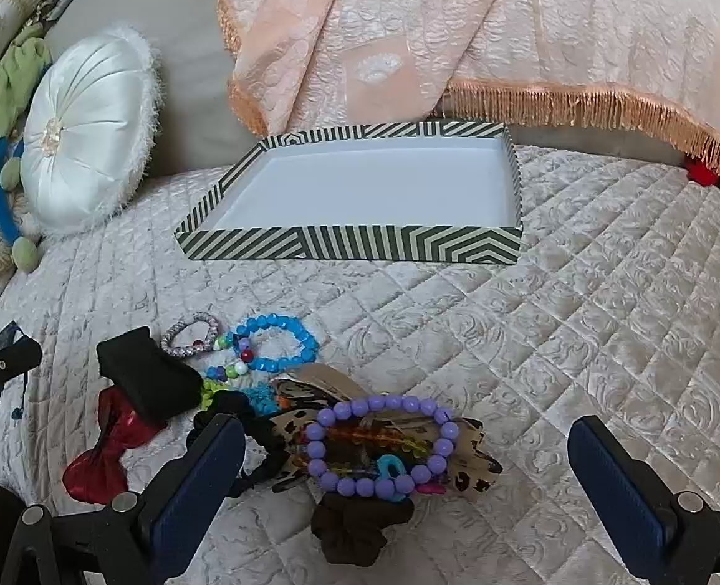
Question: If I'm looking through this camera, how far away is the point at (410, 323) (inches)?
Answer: Roughly 10.6 inches from the viewpoint.

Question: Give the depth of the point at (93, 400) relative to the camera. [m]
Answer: Roughly 0.268 metres from the viewpoint.

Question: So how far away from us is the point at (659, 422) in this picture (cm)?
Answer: About 17.0 centimetres from the camera.

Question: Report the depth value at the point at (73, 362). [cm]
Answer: Roughly 31.1 centimetres.

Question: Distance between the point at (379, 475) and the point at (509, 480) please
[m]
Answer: Around 0.070 metres.

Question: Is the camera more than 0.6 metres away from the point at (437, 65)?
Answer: No

